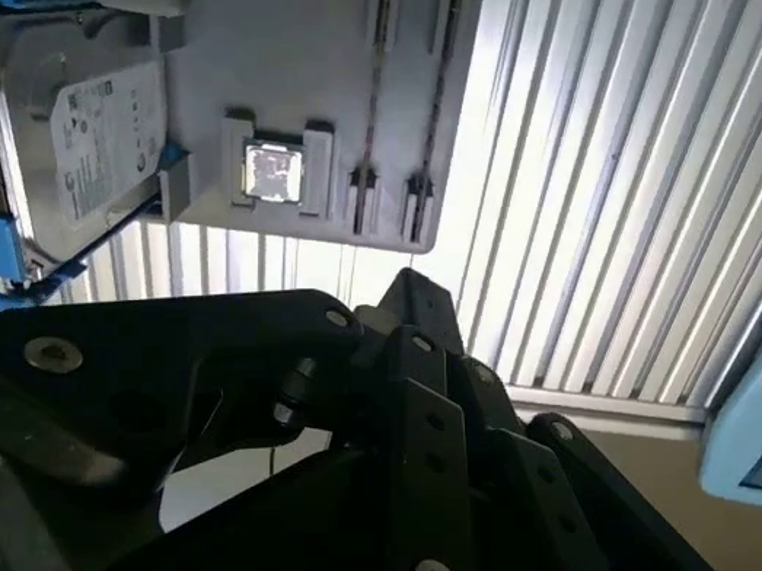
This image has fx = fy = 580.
estimated width of the square silver processor chip at (273, 174): 0.035 m
the square silver processor chip at (273, 174) z-depth: 0.345 m
